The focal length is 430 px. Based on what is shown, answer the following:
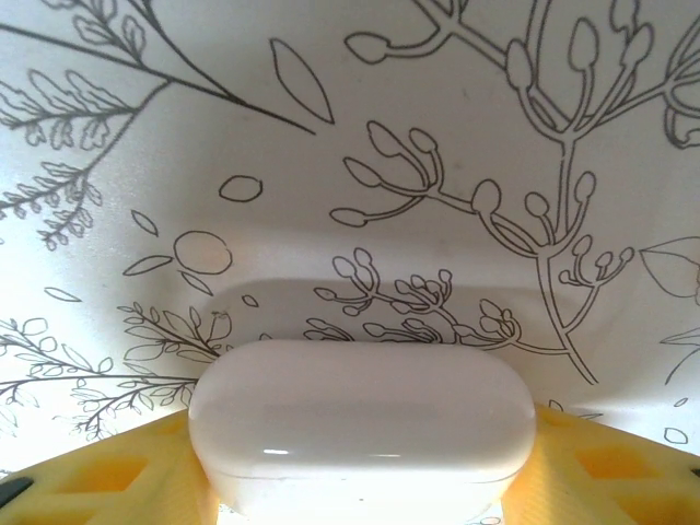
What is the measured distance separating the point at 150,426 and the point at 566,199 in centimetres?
8.2

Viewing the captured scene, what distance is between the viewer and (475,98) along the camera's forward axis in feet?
0.172

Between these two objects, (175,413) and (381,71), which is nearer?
(381,71)

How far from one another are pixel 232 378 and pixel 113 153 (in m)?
0.038

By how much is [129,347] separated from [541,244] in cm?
7.6

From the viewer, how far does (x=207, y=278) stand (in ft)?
0.231

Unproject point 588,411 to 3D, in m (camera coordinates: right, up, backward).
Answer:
(0.053, -0.033, -0.094)

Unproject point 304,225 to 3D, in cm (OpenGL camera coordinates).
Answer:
(-0.7, 0.5, -6.4)

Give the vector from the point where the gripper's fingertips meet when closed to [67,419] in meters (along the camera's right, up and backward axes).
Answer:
(-0.067, 0.000, -0.003)

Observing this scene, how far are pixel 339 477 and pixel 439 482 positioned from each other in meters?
0.017

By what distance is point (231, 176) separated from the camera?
0.059 metres

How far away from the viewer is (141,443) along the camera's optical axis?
0.243 ft

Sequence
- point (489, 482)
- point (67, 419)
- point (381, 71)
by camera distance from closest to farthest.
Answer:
point (381, 71) → point (489, 482) → point (67, 419)

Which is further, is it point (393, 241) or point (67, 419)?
point (67, 419)

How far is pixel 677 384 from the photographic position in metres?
0.088

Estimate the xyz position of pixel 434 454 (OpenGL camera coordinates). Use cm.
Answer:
(1.3, -3.0, -6.7)

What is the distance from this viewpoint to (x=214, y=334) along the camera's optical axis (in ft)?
0.258

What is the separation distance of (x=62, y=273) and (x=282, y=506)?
56 mm

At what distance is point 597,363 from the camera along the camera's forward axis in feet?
0.276

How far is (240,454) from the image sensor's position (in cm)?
6.6

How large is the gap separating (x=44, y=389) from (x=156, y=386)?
2.5cm

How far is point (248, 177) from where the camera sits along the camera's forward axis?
0.059 meters

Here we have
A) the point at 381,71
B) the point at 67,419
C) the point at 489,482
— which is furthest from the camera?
the point at 67,419

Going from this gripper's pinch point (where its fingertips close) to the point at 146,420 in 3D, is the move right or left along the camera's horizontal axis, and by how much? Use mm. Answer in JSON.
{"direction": "left", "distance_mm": 49}

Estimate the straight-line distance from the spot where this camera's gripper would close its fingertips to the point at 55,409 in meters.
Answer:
0.068
